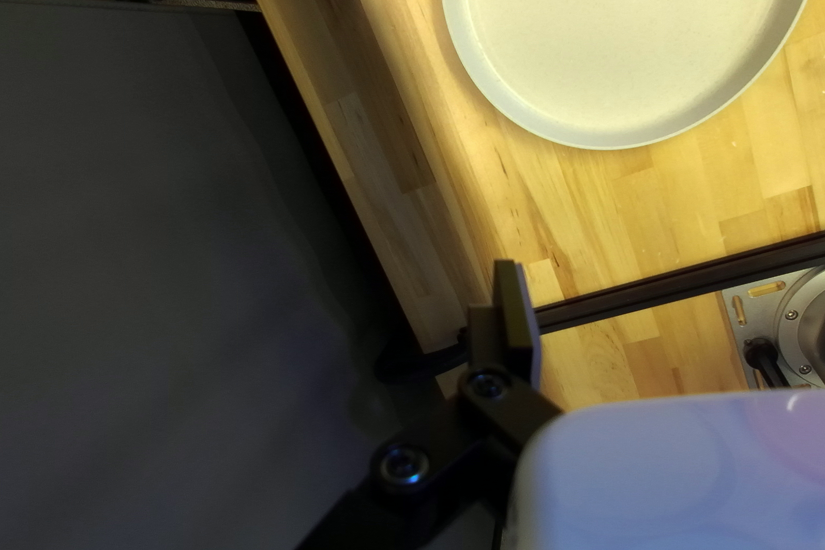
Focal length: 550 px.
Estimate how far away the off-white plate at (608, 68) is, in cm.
39.8
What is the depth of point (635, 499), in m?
0.065
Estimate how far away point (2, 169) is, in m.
0.336
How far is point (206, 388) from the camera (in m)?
0.427
